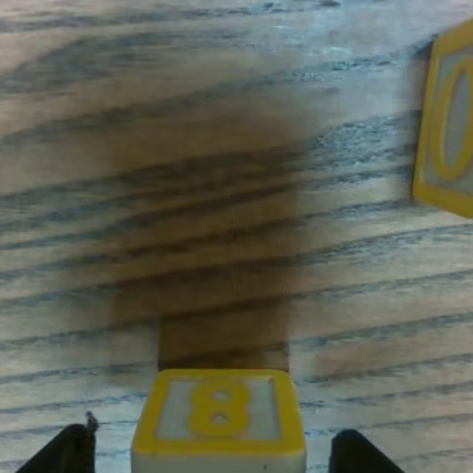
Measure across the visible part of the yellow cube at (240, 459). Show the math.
Real size: about 2.9 cm
Endpoints: (131, 459), (304, 459)
Size in the image = 304 - 131 = 173 px
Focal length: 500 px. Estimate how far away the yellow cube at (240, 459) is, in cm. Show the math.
Depth = focal length * real size / size in the image = 500 * 2.9 / 173 = 8.4 cm
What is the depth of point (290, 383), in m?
0.102
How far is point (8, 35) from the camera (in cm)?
9.2
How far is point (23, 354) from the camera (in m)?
0.110
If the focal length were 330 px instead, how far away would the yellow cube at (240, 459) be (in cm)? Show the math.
Depth = focal length * real size / size in the image = 330 * 2.9 / 173 = 5.5 cm
